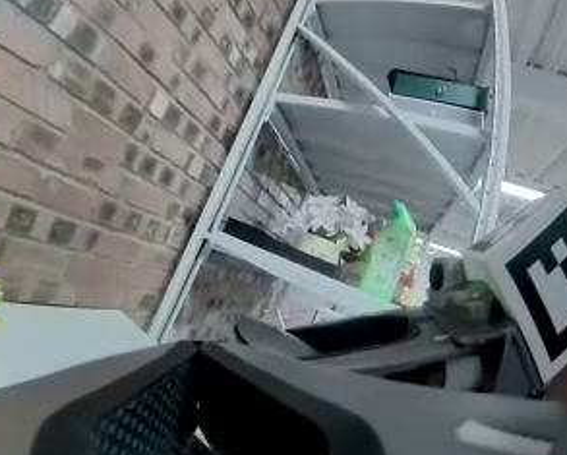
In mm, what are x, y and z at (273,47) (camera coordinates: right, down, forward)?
(-4, -553, 820)

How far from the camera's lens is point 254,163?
0.926 m

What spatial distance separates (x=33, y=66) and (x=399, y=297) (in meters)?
1.032

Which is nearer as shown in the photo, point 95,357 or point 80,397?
point 80,397

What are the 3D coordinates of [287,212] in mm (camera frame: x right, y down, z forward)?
(19, -69, 1335)

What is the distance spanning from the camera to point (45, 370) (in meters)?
0.273

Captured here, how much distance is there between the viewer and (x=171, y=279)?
2.404 ft

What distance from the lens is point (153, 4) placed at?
1.333ft

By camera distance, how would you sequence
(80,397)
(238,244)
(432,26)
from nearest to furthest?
1. (80,397)
2. (238,244)
3. (432,26)

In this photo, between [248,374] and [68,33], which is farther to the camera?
[68,33]

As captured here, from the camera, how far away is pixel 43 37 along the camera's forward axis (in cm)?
26.2

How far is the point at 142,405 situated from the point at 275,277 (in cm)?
146.4

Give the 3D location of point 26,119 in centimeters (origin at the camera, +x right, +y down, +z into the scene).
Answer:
(-35.1, -15.1, 28.4)

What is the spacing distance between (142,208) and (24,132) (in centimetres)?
29.2

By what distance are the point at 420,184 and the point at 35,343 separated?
1091 mm

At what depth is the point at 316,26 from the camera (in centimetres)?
94.0

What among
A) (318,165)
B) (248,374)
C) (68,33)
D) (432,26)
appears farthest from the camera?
(318,165)

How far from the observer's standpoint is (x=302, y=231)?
2.342 feet

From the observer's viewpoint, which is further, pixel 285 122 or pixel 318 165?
pixel 318 165

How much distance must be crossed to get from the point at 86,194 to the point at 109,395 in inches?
18.82

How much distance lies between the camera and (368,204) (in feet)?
4.734

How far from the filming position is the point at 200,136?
0.650 m

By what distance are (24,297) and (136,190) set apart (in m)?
0.295
